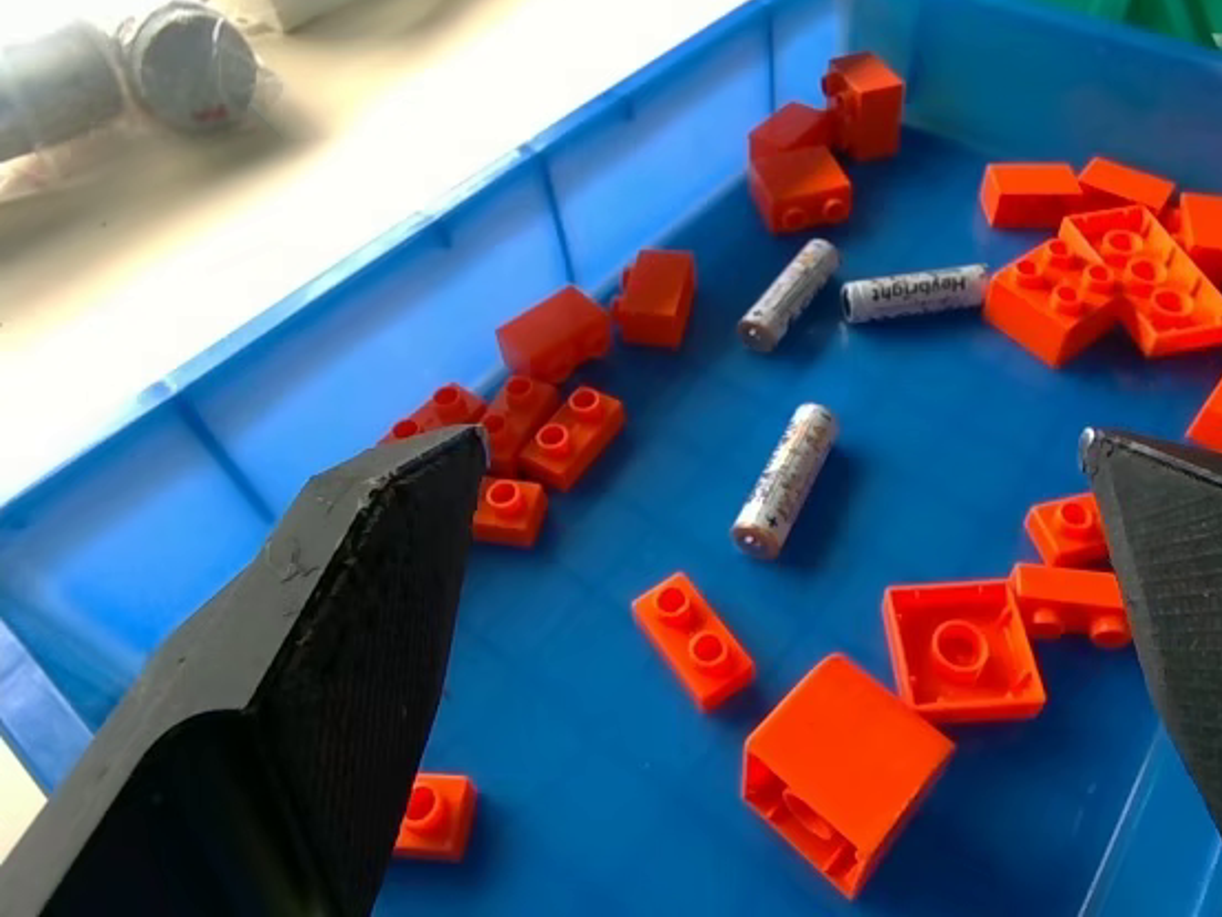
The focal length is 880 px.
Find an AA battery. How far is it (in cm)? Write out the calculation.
Location: (935, 288)
Endpoints: (843, 304), (983, 284)
Apparent size = √((983 - 843)² + (304 - 284)²) = 141 px
Actual size ≈ 4.3 cm
Depth = focal length × actual size / apparent size = 880 × 4.3 / 141 = 26.8 cm
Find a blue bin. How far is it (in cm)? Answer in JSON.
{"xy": [1068, 812], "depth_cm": 17.6}
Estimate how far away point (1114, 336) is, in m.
0.263
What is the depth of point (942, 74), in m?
0.330
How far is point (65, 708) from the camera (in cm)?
14.2
